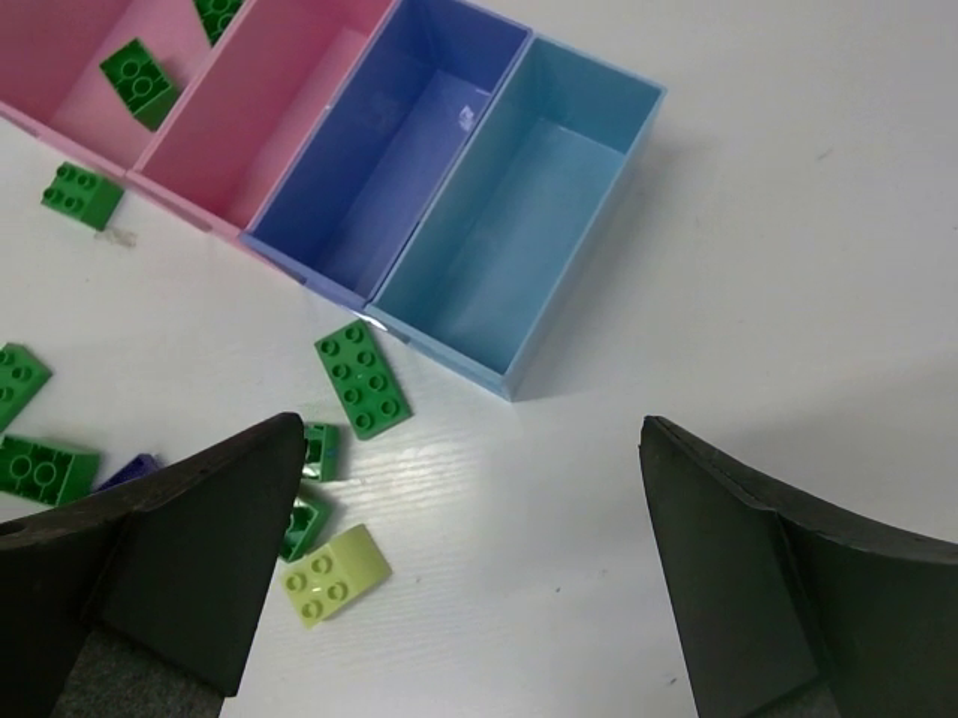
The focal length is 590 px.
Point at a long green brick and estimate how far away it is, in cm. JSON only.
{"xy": [364, 379], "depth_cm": 33.6}
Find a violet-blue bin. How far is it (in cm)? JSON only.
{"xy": [403, 148], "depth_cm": 36.6}
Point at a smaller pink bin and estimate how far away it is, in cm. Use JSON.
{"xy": [285, 90], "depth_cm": 36.7}
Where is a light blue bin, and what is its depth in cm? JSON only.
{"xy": [547, 196], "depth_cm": 35.2}
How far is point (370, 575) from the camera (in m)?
0.310
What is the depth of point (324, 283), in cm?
27.8
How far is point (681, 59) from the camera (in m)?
0.365
